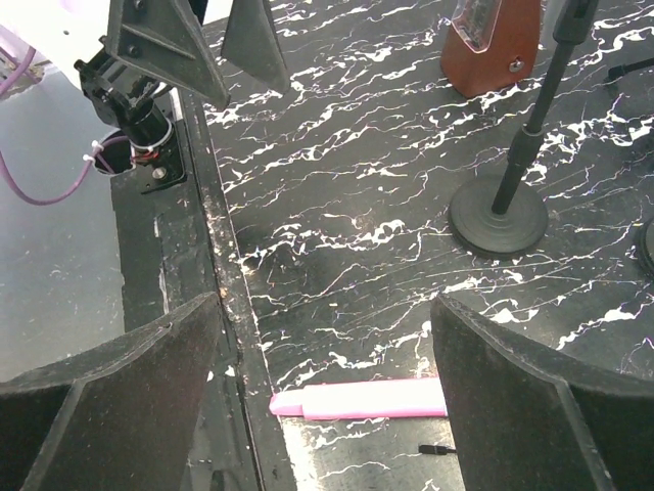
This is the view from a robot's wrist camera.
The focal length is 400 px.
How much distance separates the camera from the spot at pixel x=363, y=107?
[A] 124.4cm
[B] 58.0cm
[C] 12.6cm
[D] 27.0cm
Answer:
[B] 58.0cm
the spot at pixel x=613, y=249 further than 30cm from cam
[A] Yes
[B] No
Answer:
[A] Yes
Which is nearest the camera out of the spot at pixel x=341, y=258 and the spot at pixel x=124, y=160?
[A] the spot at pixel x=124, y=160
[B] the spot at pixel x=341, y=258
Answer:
[B] the spot at pixel x=341, y=258
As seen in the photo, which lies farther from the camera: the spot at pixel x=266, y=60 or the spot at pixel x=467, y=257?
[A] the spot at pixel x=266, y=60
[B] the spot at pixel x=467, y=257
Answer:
[B] the spot at pixel x=467, y=257
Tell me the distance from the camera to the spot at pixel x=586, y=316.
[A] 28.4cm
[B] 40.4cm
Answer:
[B] 40.4cm
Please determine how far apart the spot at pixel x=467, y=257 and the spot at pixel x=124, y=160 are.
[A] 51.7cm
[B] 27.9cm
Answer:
[A] 51.7cm
